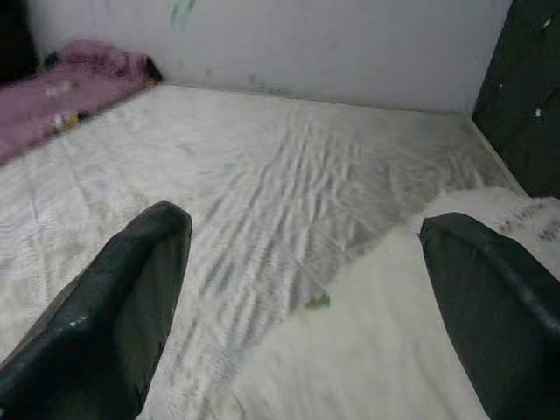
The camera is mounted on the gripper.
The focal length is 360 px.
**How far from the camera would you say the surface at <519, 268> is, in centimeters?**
It's roughly 6.9 centimeters from the lens.

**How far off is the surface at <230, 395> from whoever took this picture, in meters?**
0.422 meters, roughly.

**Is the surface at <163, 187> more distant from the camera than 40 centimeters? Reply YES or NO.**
YES

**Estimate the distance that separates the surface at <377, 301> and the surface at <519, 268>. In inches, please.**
approx 13.3 inches

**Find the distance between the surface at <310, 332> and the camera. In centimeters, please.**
The surface at <310, 332> sits about 38.0 centimeters away.

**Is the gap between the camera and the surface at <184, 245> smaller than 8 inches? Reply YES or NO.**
YES

